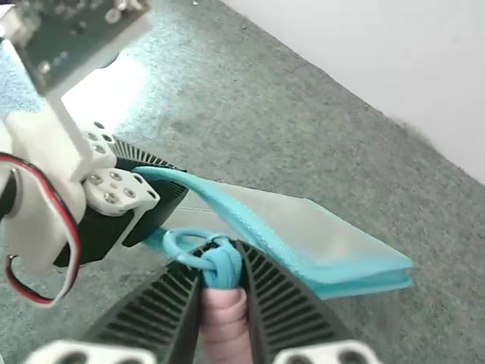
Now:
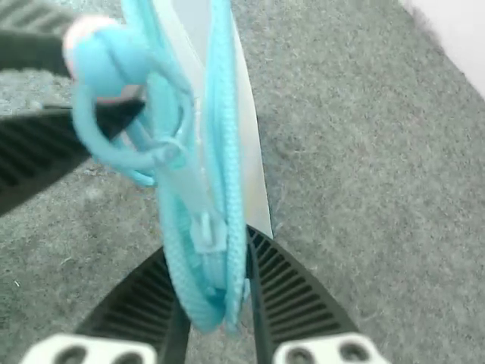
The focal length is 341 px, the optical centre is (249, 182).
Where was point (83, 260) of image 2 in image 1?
hidden
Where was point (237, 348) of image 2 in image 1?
out of view
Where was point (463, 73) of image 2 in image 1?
[460, 168]
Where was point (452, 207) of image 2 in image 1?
[483, 287]
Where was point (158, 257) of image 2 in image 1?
on the gripper
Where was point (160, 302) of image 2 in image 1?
on the gripper
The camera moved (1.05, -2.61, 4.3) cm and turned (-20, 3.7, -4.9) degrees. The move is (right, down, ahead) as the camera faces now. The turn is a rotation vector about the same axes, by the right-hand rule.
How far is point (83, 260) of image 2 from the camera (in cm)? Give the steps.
Same point in image 1: hidden, so can't triangulate
Depth ≈ 24.8 cm
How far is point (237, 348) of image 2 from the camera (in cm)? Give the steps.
Same point in image 1: out of view, so can't triangulate
Depth ≈ 25.5 cm
